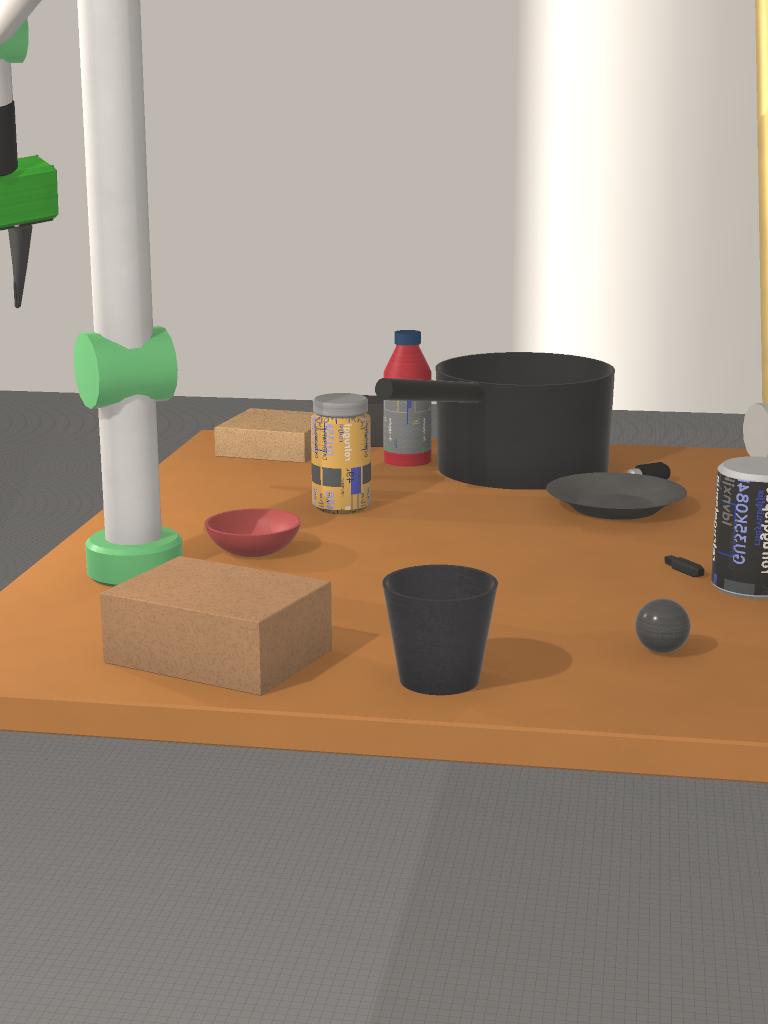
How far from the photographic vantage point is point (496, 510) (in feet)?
5.29

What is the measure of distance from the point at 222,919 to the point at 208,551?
3.760ft

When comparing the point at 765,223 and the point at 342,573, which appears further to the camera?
the point at 765,223

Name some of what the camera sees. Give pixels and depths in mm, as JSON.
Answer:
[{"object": "box", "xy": [217, 624], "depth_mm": 1144}, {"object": "bowl", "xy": [253, 524], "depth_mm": 1513}]

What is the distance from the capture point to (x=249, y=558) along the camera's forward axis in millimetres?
1459

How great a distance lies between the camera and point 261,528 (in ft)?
4.96

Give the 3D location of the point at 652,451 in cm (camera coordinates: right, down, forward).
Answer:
(31.8, -7.2, 185.4)

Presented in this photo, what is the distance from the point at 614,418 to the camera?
5.89m

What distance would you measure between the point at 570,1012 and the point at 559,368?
95.3cm

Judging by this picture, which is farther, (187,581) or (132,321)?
(132,321)

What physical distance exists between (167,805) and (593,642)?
1734mm

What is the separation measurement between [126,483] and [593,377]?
65.1cm

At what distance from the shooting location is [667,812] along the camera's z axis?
9.172 ft

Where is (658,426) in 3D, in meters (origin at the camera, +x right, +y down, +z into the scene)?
(1.010, -0.314, 5.756)

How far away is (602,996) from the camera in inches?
88.42

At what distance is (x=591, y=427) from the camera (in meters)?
1.70

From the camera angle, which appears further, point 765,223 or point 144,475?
point 765,223

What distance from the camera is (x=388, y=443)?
179.2cm
